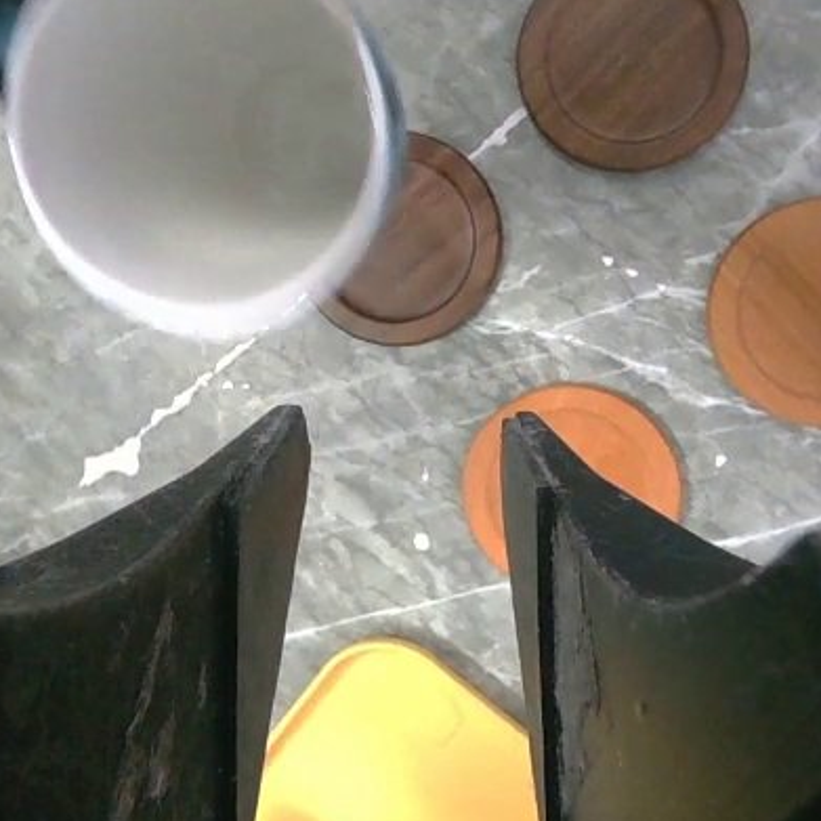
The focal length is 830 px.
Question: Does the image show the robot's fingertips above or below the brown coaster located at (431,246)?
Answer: Below.

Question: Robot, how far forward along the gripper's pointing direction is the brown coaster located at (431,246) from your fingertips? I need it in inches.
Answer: 6.4 inches.

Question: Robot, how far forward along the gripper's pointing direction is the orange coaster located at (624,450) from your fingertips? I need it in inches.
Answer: 3.7 inches.

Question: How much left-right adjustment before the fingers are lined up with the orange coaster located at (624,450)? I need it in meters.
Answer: Right by 0.080 meters.

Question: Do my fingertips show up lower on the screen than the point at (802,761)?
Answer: No.

